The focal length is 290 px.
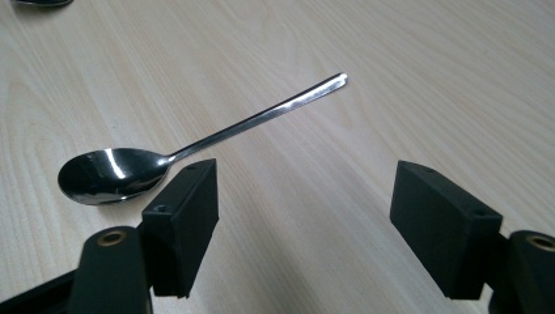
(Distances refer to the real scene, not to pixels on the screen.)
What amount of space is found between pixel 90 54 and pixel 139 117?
68 mm

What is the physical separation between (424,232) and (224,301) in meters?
0.10

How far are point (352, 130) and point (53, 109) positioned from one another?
193 millimetres

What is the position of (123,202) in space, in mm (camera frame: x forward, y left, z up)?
(145, 79, -23)

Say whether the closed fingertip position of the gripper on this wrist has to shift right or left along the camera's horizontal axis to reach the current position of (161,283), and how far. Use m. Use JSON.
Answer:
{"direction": "left", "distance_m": 0.038}

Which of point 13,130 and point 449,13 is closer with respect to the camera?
point 13,130

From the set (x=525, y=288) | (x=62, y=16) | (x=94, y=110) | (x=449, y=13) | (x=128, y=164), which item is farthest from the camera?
(x=449, y=13)

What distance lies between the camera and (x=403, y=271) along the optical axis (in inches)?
5.99

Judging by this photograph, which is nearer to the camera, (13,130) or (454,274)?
(454,274)

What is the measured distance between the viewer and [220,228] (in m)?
0.15

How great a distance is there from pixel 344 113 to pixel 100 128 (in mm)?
158

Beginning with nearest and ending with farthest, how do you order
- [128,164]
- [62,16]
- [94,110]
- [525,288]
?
[525,288]
[128,164]
[94,110]
[62,16]

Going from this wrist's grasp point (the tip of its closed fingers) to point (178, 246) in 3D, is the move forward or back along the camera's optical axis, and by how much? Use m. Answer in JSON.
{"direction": "back", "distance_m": 0.042}

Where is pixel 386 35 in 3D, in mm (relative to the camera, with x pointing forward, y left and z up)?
(234, -91, 100)

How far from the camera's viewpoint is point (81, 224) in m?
0.15

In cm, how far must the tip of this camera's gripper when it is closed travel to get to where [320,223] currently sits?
5.9

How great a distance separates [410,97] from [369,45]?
5.6cm

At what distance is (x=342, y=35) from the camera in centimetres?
23.0

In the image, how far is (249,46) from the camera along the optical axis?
21.6 cm

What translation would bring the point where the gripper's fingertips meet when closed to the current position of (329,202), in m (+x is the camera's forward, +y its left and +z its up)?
(0.054, -0.022, -0.020)

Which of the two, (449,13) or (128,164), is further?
(449,13)

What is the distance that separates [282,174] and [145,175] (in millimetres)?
77

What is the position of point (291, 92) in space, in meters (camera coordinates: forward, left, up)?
(0.200, -0.010, 0.045)

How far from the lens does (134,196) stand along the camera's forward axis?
0.15 meters

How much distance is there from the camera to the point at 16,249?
14.1 cm

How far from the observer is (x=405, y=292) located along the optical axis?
14.7cm

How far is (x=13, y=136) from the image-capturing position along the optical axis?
0.551 ft
